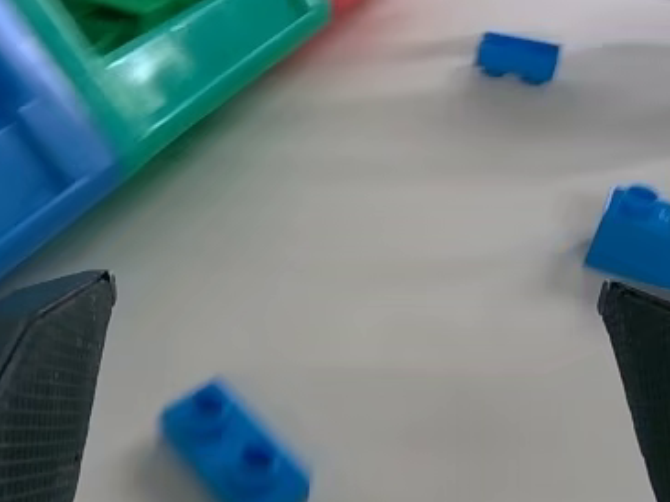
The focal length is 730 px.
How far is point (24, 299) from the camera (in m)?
0.083
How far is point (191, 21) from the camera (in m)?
0.221
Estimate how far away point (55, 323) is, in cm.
8.0
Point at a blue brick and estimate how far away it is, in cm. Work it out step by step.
Pixel: (255, 477)
Edge pixels: (202, 483), (266, 430)
Size in pixels = sqrt((266 - 202)^2 + (483 - 430)^2) = 83 px
True size: about 1.6 cm
Depth = focal length * true size / size in pixels = 730 * 1.6 / 83 = 14.1 cm
